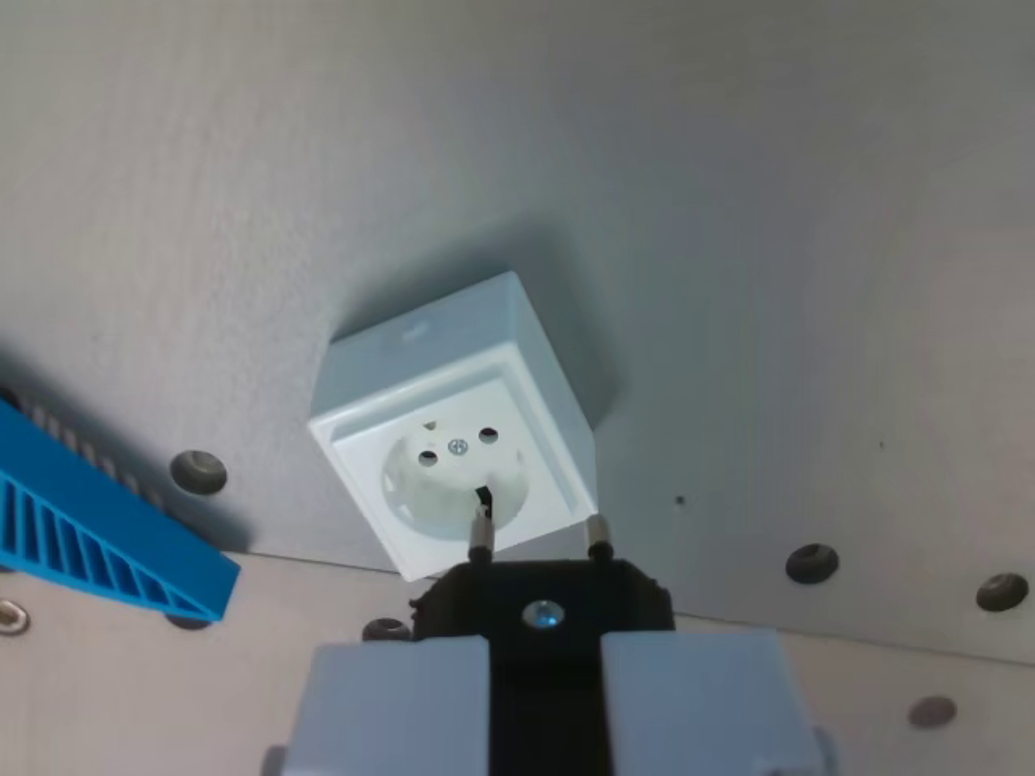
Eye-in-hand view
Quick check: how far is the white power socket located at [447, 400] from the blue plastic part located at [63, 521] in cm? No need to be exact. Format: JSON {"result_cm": 13}
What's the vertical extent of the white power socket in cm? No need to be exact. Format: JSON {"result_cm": 5}
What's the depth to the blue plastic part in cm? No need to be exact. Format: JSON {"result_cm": 30}
